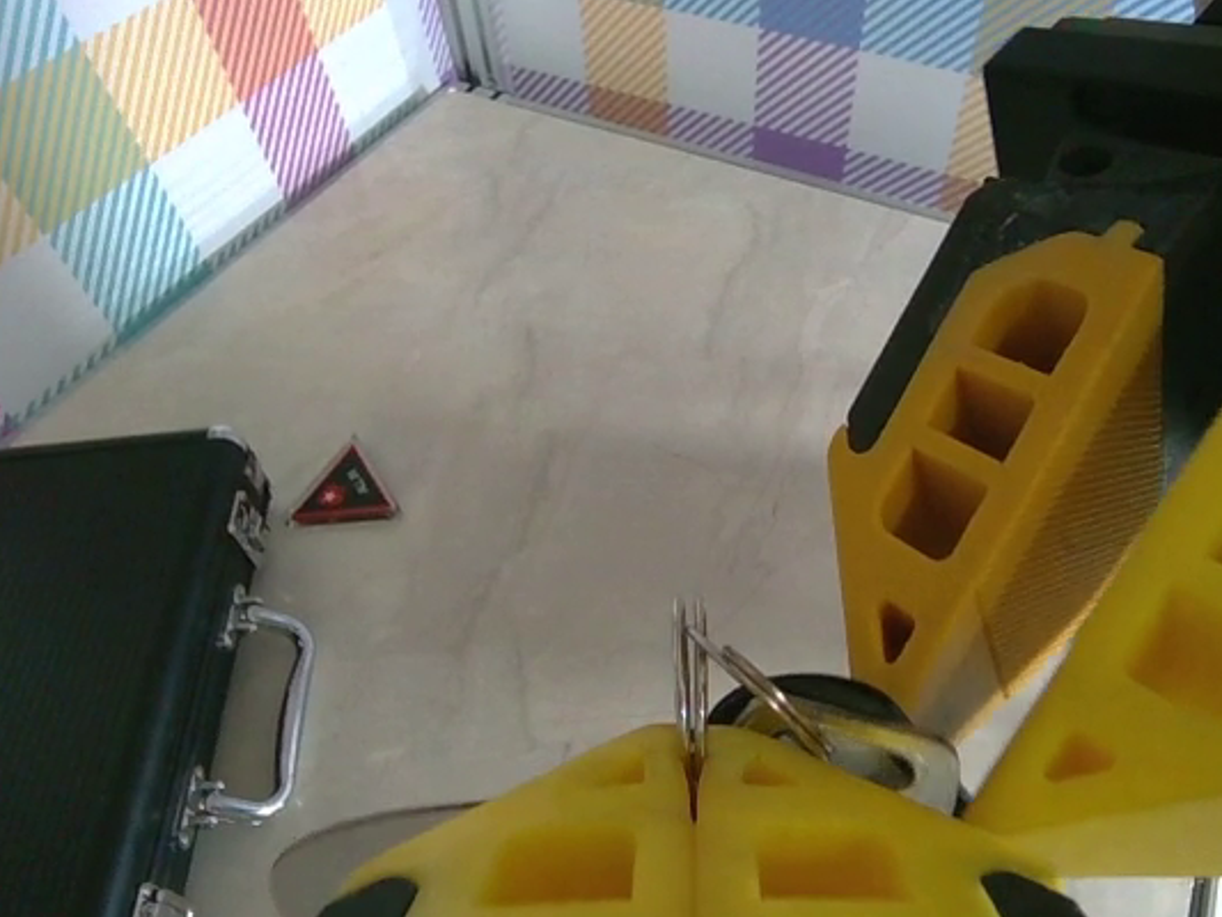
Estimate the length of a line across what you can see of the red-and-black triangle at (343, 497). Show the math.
Physical size ≈ 4.7 cm
Opposite edges: (303, 523), (375, 477)
Apparent size = √((375 - 303)² + (523 - 477)²) = 85 px
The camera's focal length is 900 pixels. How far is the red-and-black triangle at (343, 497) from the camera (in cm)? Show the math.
Depth = focal length × physical size / apparent size = 900 × 4.7 / 85 = 49.8 cm
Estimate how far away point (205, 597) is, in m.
0.433
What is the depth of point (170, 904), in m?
0.366
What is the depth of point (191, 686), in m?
0.409
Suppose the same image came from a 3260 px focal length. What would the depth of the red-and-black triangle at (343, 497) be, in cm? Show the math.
Depth = focal length × physical size / apparent size = 3260 × 4.7 / 85 = 180.3 cm
